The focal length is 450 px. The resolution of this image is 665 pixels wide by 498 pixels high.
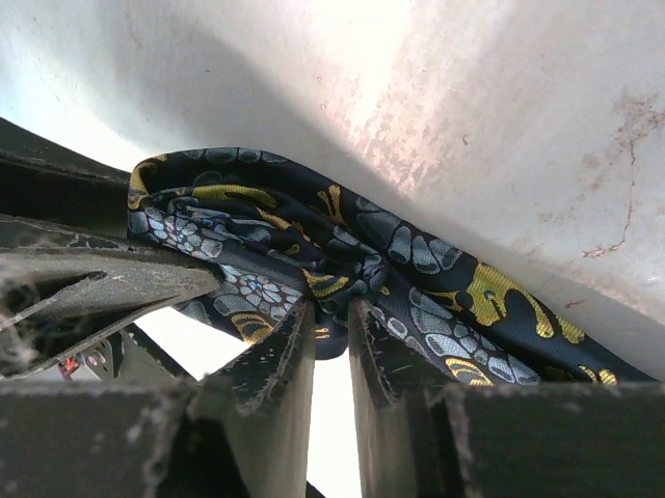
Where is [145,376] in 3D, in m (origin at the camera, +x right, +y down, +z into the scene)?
(-0.144, 0.099, 0.344)

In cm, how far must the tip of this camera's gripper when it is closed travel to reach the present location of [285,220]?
3.2

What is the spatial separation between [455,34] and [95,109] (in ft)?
0.579

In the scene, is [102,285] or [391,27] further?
[102,285]

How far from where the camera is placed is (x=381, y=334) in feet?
0.342

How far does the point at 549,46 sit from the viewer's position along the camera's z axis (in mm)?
99

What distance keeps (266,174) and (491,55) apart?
8.1 centimetres

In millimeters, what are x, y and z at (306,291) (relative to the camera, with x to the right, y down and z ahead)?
(-8, 13, 138)

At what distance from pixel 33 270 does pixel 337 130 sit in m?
0.100

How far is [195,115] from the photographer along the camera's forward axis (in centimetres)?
17.5

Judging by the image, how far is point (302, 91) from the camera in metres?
0.142

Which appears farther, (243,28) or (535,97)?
(243,28)

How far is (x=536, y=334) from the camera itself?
124mm

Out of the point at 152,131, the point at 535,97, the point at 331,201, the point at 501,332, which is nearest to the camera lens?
the point at 535,97

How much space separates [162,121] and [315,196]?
0.082m

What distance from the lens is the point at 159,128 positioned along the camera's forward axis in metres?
0.191

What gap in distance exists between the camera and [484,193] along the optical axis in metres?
0.124

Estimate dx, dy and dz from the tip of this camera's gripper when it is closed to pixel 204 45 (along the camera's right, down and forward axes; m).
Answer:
(-0.044, -0.089, 0.005)

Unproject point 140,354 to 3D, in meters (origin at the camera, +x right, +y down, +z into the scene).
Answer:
(-0.141, 0.078, 0.327)

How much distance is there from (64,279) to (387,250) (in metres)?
0.100

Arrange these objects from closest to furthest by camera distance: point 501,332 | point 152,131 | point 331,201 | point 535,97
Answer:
point 535,97 → point 501,332 → point 331,201 → point 152,131

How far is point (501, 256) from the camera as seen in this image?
13.1cm

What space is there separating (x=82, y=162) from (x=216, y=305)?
0.065m

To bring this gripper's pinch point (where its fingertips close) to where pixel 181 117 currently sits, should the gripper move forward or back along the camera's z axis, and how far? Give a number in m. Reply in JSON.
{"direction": "forward", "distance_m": 0.030}

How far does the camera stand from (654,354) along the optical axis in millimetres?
119

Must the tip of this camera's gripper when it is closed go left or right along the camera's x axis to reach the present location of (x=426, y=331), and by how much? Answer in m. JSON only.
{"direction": "right", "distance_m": 0.031}

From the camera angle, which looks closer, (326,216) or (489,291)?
(489,291)
